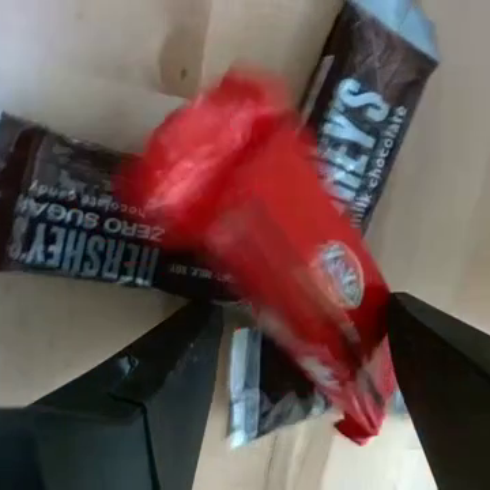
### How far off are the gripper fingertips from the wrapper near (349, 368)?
1.7 centimeters

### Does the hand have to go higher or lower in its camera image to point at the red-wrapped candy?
Up

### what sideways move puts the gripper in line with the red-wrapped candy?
Left by 1.0 centimeters

